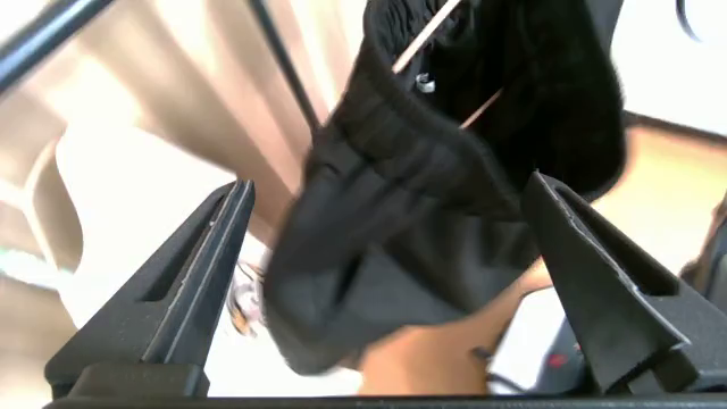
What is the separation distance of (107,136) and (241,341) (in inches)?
14.30

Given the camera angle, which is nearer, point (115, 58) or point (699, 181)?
point (115, 58)

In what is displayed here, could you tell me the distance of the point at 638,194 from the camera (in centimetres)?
127.1

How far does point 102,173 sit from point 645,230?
4.811ft

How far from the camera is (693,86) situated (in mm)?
1191

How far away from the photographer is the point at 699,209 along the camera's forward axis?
3.958 feet

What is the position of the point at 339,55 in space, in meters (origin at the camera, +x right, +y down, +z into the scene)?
(-0.062, -0.397, 0.992)

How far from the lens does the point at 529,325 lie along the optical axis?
3.065ft

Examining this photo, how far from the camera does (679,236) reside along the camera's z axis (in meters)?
1.176

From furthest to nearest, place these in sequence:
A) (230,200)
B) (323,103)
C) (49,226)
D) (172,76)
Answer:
(323,103), (172,76), (49,226), (230,200)

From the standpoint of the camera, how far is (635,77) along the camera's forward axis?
1.257 metres

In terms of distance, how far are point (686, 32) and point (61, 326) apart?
5.463 feet

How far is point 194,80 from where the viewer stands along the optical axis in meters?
0.625

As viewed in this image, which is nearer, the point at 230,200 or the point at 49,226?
the point at 230,200

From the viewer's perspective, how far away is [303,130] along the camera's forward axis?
3.391 ft

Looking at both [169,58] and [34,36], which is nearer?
[34,36]

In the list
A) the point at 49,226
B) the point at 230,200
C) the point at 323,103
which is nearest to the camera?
the point at 230,200

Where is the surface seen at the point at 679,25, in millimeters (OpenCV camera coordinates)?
(926, -518, 1079)

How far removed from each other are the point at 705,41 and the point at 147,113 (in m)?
1.480

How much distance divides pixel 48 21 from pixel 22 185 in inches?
9.99

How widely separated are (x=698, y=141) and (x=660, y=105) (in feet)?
0.638

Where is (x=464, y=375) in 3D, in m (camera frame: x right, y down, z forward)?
(0.309, 0.526, 1.123)

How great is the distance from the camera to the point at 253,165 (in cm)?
86.8
